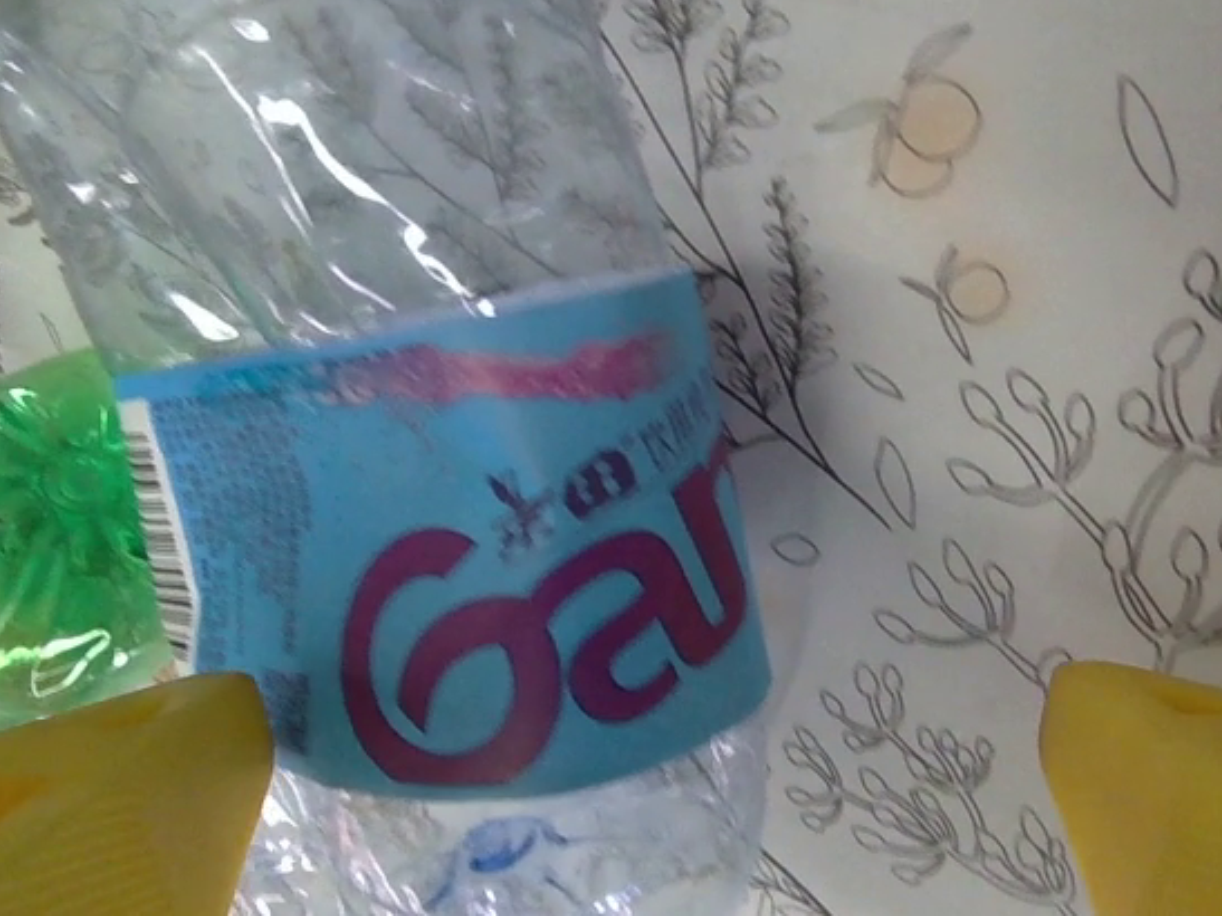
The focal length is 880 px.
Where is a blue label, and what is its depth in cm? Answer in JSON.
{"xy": [456, 526], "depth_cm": 8.2}
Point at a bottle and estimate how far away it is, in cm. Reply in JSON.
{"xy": [298, 88], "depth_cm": 14.3}
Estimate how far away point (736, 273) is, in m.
0.11
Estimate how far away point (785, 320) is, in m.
0.11
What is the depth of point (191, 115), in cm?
15.5
